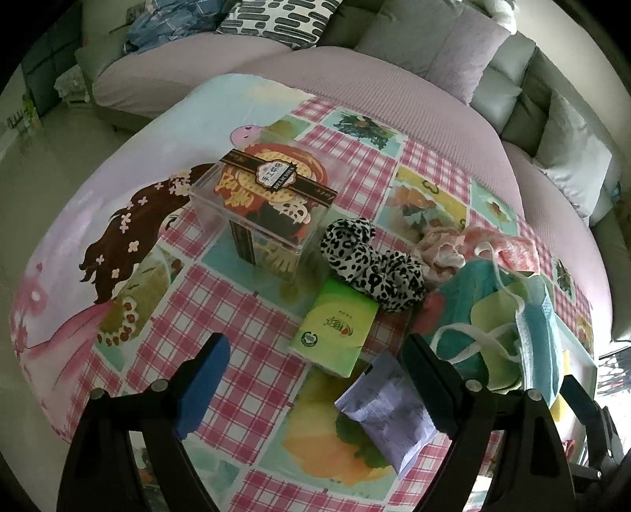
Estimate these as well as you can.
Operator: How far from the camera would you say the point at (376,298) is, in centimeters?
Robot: 17.8 cm.
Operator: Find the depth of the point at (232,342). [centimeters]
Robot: 17.0 cm.
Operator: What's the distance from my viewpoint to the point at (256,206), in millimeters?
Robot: 154 mm.
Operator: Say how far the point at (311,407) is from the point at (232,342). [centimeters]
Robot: 7.7 cm.
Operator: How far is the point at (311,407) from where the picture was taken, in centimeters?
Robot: 16.1 cm.
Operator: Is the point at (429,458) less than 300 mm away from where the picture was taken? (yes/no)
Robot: Yes.
